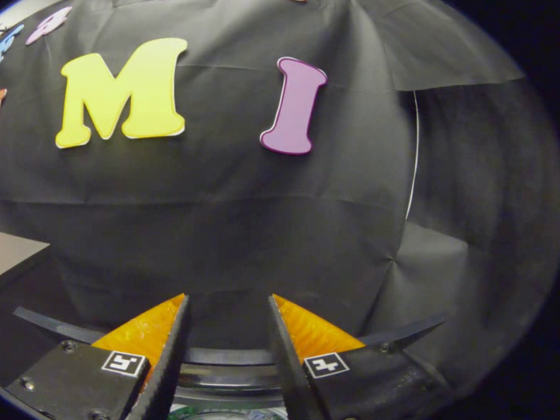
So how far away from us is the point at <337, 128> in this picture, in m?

0.548 meters.

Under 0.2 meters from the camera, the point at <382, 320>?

No.

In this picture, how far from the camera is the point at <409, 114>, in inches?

19.5 inches.

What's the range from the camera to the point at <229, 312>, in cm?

64.8 centimeters.

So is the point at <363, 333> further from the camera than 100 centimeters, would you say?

No.

